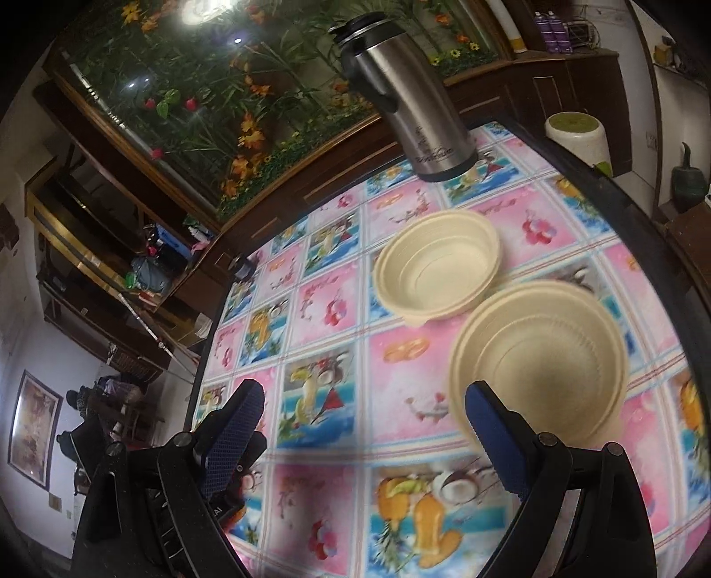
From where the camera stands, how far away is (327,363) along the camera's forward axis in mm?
345

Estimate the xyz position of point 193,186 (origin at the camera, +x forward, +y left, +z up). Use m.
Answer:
(1.263, 0.990, 0.699)

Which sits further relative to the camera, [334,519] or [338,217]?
[338,217]

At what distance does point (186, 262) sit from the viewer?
5.153 feet

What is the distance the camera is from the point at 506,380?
0.211m

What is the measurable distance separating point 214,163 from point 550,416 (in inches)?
64.29

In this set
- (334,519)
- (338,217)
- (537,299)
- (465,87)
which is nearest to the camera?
(537,299)

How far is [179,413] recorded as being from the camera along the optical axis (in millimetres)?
2201

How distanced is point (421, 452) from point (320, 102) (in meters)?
1.345

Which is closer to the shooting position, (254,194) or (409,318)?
(409,318)

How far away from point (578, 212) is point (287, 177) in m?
1.252

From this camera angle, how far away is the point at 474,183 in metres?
0.371

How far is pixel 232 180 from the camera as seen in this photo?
124.7cm

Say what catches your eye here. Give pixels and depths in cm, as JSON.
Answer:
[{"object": "steel thermos jug", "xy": [409, 102], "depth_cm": 31.6}]

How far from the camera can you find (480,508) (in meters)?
0.160

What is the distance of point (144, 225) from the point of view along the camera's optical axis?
1517mm

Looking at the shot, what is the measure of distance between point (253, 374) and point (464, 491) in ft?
1.214

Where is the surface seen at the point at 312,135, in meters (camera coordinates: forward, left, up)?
(1.112, 0.241, 0.815)
